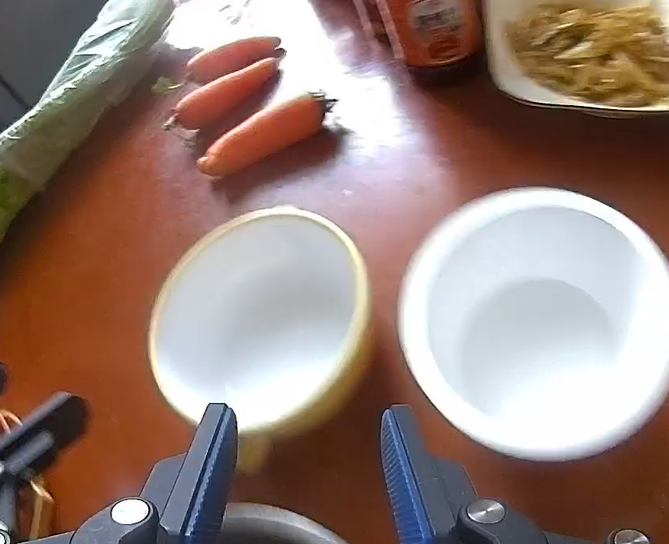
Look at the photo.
The real-world distance between point (654,530) and point (68,103) is approximately 56 cm.
A string stretched from point (667,99) to point (56,296) would measure 46 cm.
From the viewpoint of this photo, point (416,522) is 8 cm away.
Along the optical axis, point (56,296) is offset behind point (654,530) by 20 cm.
In camera coordinates, point (90,6) has a depth of 109 cm.
